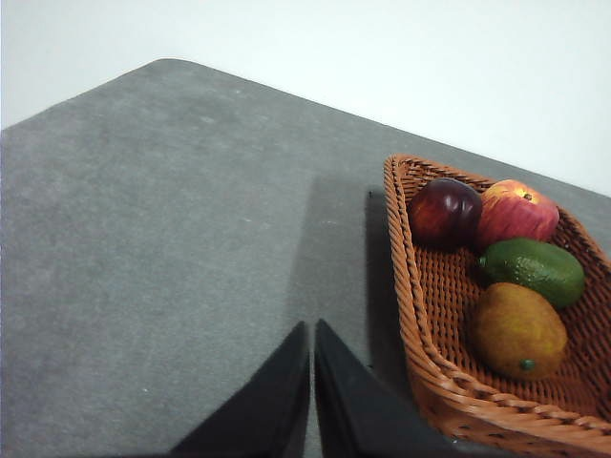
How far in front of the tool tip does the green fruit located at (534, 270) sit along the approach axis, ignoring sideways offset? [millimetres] 198 millimetres
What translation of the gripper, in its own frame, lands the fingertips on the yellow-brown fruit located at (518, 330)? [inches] 4.9 inches right; 3.1 inches down; 4.8 inches forward
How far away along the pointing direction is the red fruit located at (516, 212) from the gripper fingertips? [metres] 0.250 metres
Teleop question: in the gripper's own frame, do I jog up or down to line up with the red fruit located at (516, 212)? Down
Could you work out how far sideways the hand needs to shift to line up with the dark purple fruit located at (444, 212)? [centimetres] 11.0 centimetres right
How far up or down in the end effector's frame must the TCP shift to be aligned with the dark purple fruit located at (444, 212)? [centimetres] 4.4 centimetres down
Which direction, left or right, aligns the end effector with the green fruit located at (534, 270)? Right
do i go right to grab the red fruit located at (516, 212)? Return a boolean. True
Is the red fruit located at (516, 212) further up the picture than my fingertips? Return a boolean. True
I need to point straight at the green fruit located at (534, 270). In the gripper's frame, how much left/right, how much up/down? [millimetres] 169 millimetres right; 76 millimetres down
